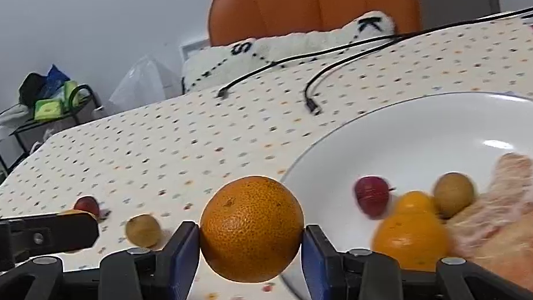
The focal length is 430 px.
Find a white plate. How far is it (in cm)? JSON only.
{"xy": [413, 139], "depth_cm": 29.8}
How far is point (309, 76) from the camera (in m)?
0.52
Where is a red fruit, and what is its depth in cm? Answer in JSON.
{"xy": [371, 194], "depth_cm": 25.8}
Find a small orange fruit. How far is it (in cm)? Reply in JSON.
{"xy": [411, 238], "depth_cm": 19.6}
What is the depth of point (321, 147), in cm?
29.9
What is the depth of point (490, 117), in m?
0.27
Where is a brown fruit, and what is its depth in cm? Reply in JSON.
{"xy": [454, 194], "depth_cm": 23.0}
